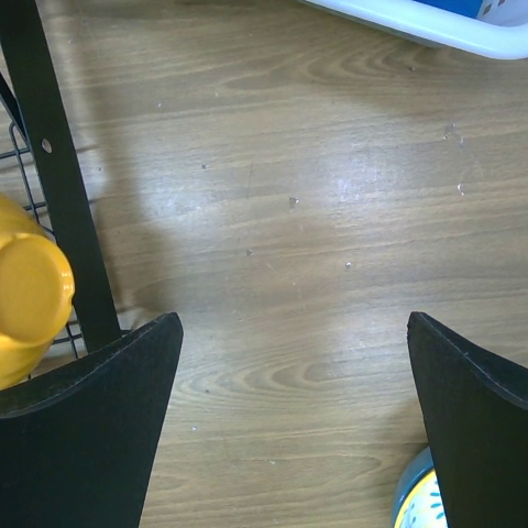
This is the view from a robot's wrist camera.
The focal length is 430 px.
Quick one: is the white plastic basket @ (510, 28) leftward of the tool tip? nope
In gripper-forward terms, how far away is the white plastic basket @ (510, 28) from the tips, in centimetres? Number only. 12.3
